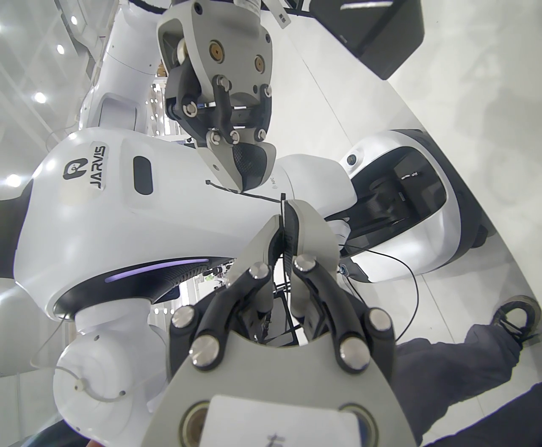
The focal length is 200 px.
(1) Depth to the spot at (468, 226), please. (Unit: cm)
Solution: 63.6 centimeters
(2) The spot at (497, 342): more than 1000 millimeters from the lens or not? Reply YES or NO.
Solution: NO
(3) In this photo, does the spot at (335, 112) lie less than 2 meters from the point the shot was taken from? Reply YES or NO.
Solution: YES
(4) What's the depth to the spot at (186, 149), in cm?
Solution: 37.0 centimeters
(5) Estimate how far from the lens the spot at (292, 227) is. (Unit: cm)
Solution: 10.8 centimeters
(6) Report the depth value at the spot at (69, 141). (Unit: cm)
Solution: 26.1 centimeters
